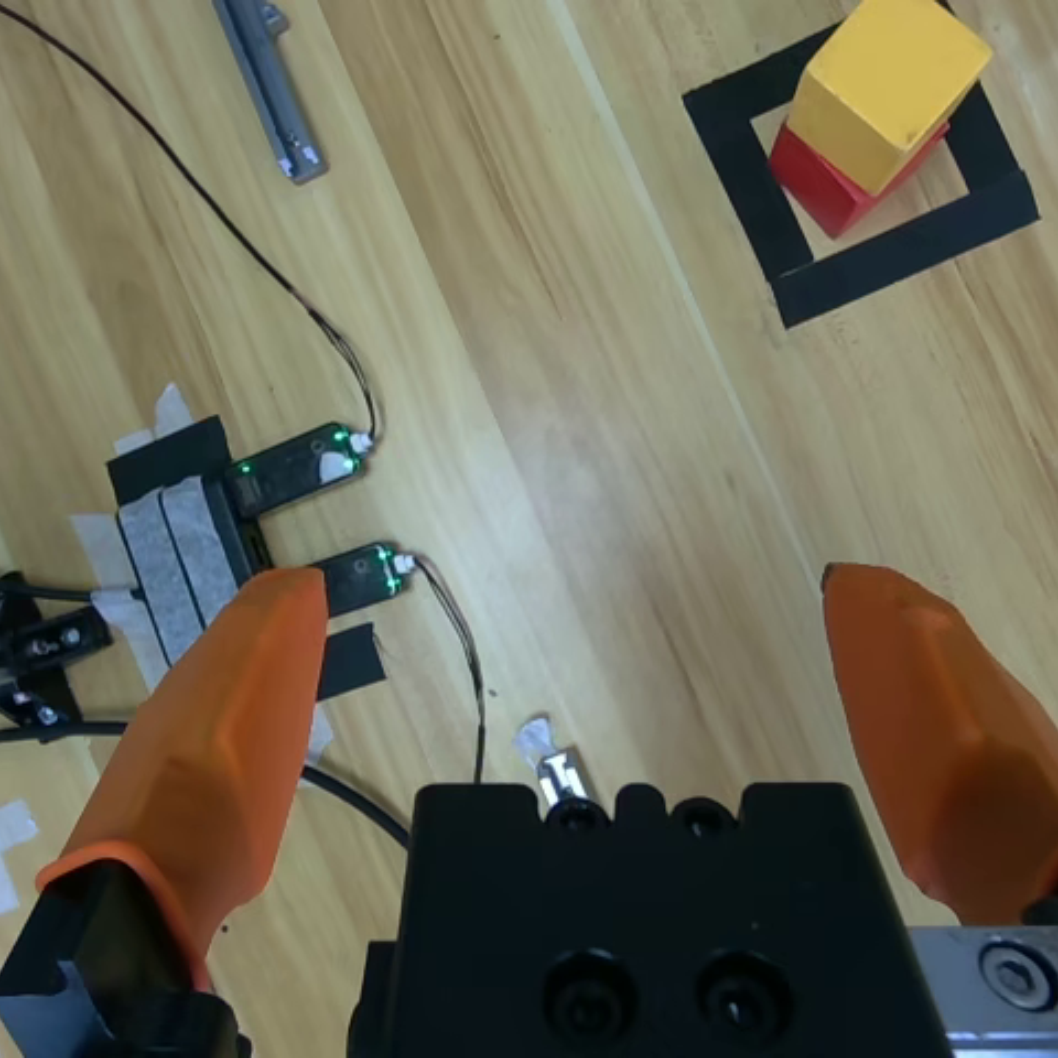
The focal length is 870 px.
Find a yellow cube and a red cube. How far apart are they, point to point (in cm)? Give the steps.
Yellow cube: at (882, 87), depth ≈ 25.6 cm
Red cube: at (818, 186), depth ≈ 31.3 cm
Gap across the image ≈ 0.6 cm
Depth gap = 31.3 - 25.6 = 5.7 cm
Straight-line distance = √(gap across the image² + depth gap²) = √(0.6² + 5.7²) = 5.7 cm
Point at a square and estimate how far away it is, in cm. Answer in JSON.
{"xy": [999, 208], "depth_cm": 32.8}
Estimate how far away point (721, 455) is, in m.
0.344
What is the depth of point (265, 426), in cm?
36.7
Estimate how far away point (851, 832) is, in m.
0.077
